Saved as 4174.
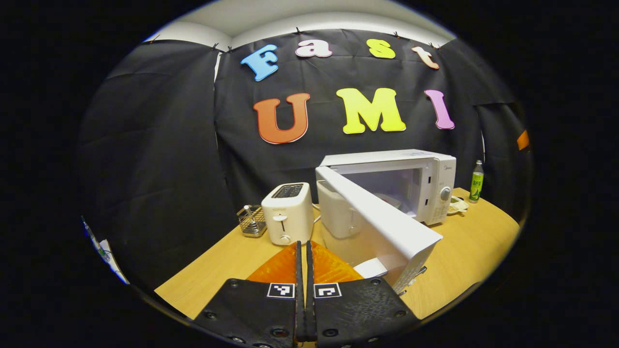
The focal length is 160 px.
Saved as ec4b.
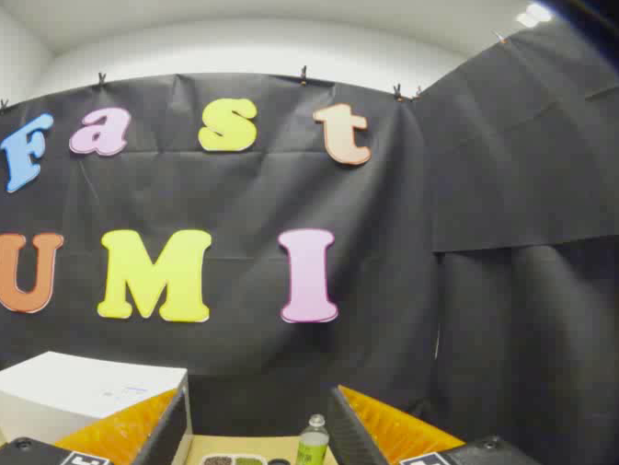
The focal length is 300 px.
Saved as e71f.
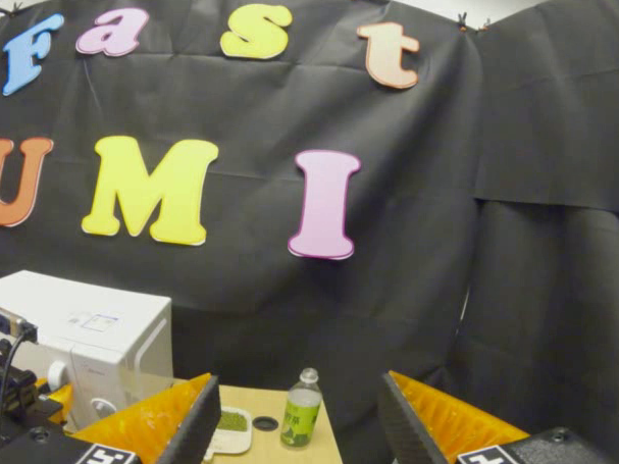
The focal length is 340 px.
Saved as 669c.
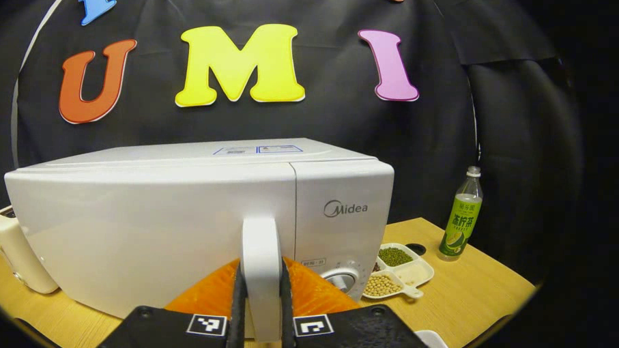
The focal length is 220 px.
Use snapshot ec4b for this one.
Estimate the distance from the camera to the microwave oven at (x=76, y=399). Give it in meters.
Maybe 0.307 m.
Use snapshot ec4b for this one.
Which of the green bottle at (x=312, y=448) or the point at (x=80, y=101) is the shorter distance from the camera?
The green bottle at (x=312, y=448) is nearer the lens.
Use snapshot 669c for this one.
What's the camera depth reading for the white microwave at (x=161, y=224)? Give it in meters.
I'd estimate 0.115 m.
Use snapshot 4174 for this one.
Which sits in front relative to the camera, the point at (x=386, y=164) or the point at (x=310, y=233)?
The point at (x=386, y=164), by the look of it.
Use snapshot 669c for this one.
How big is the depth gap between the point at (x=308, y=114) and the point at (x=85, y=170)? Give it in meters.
0.463 m, approximately.
